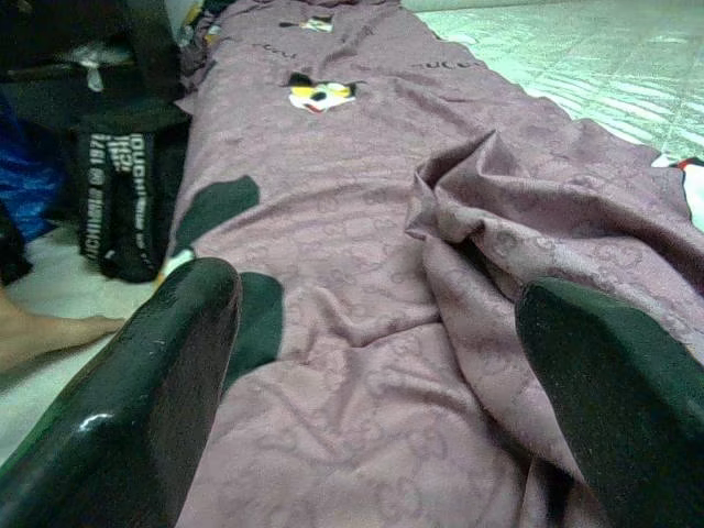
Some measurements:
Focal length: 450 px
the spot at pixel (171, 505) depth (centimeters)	6.8
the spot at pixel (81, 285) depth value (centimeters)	97.7
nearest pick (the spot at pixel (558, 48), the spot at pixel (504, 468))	spot at pixel (504, 468)
